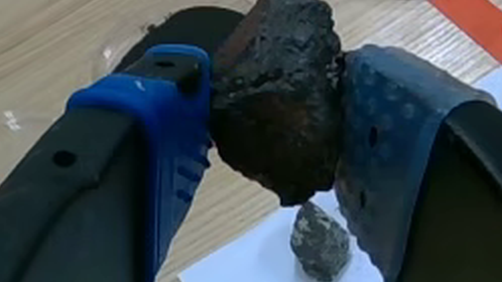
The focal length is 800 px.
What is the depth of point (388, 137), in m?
0.12
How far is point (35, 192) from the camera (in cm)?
9.4
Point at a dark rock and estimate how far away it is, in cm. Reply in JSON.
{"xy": [279, 69], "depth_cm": 13.0}
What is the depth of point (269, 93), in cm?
12.9
